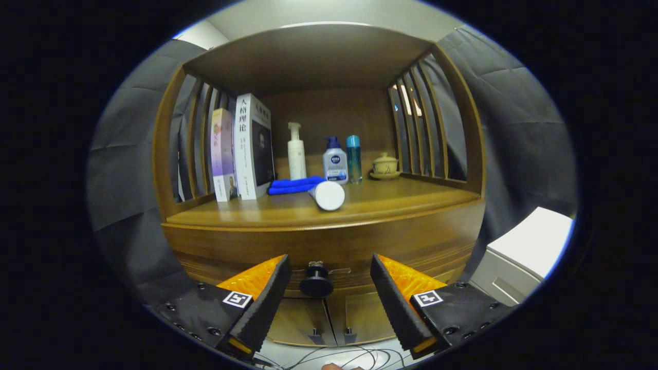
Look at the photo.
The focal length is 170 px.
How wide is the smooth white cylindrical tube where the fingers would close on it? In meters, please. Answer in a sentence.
The span of the smooth white cylindrical tube from edge to edge is 0.042 m.
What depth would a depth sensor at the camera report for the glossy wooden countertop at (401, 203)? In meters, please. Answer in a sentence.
The distance between the lens and the glossy wooden countertop is 0.223 m.
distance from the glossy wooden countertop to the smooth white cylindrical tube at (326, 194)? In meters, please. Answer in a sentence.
Between the glossy wooden countertop and the smooth white cylindrical tube, the distance is 0.106 m.
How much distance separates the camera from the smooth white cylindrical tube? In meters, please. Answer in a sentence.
The smooth white cylindrical tube has a depth from the camera of 0.213 m.
